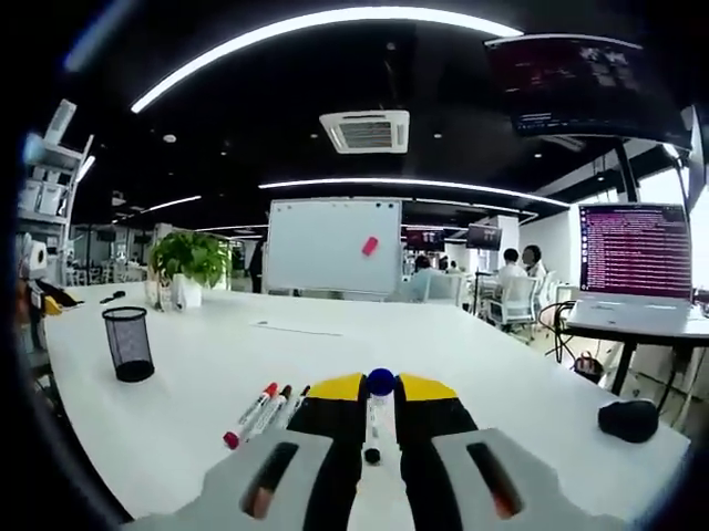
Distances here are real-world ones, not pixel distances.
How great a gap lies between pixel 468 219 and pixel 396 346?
5.67 m

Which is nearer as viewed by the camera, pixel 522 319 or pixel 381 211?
pixel 381 211

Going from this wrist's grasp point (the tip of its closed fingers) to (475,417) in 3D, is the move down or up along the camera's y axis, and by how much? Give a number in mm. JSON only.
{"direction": "down", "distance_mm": 123}

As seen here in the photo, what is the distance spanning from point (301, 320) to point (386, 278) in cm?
80.2

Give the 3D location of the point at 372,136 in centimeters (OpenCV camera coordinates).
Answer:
(1.5, -160.4, 247.4)

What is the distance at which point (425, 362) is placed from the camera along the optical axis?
41.2cm

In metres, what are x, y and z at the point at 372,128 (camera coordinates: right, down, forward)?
(0.014, -1.612, 2.311)

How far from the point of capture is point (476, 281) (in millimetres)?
3237

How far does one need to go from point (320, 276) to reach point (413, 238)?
2.26 m

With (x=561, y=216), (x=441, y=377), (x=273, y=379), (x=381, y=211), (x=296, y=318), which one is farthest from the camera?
(x=561, y=216)

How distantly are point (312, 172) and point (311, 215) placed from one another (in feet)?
9.05

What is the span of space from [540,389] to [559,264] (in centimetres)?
556.2

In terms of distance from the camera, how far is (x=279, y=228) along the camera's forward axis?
149.4 cm

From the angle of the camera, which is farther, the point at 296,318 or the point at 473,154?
the point at 473,154

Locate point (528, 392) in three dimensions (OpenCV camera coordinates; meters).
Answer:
(0.233, 0.181, 0.253)

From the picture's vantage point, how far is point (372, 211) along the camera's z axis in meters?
1.44

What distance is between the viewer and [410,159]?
3392 millimetres

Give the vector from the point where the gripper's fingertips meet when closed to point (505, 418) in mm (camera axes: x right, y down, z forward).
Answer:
(151, 125, 78)

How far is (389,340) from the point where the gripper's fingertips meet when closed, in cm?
44.1

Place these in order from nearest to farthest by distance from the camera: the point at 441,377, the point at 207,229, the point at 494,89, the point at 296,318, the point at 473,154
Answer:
the point at 441,377 < the point at 296,318 < the point at 494,89 < the point at 473,154 < the point at 207,229

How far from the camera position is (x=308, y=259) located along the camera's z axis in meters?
1.48

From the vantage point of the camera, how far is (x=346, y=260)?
1.46m

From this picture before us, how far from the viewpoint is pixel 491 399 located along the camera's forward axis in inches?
10.07

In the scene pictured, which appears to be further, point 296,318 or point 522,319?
point 522,319

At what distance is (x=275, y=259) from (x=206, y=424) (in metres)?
1.44

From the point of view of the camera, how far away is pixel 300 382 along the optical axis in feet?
1.02

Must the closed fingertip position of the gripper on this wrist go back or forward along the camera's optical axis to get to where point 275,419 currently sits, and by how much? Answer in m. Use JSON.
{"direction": "forward", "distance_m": 0.071}
